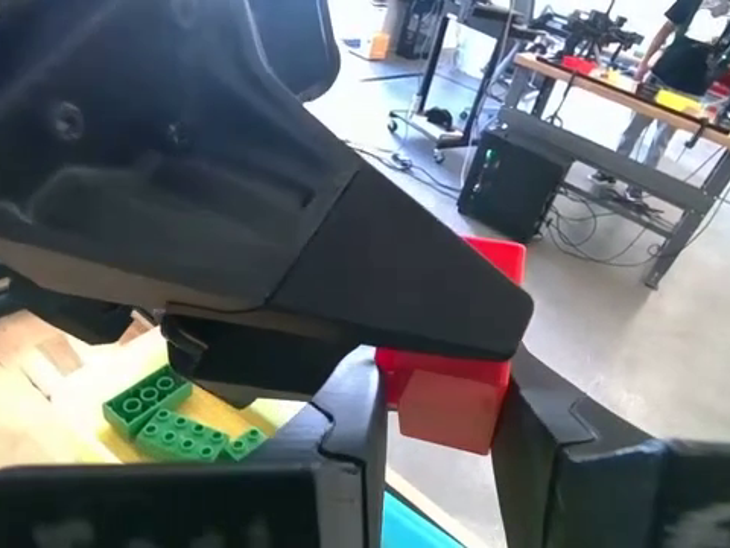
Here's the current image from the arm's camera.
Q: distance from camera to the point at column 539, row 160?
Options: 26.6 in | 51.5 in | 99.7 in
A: 99.7 in
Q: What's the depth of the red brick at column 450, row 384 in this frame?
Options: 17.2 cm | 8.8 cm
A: 8.8 cm
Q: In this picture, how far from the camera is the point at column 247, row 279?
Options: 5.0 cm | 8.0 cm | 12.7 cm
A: 8.0 cm
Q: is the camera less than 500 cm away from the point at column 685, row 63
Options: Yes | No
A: Yes
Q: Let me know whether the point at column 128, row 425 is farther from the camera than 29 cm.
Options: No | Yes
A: Yes
